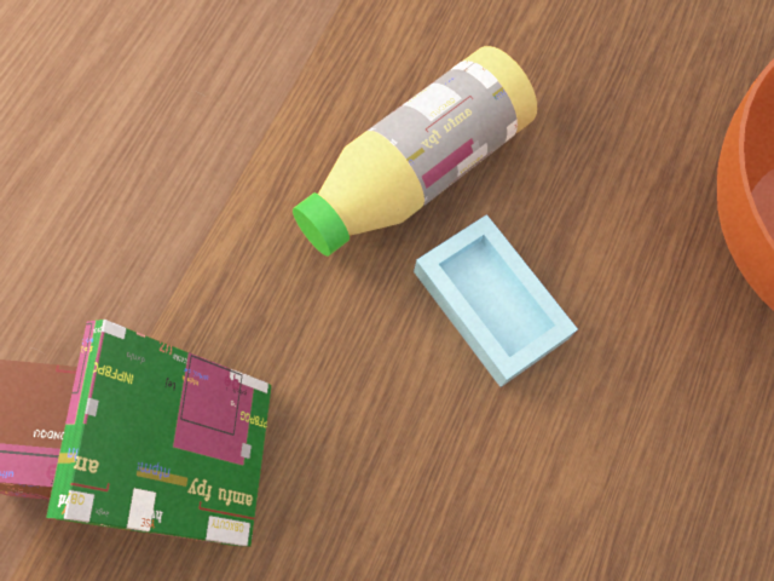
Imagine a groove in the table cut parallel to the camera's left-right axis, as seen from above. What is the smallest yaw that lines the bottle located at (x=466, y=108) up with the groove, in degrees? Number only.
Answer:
41
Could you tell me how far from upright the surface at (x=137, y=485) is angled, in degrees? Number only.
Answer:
35
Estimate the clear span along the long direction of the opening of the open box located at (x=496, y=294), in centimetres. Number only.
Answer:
6.0
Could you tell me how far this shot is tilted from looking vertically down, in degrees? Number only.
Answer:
20
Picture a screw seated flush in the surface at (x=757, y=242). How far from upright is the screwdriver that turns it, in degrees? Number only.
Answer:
88
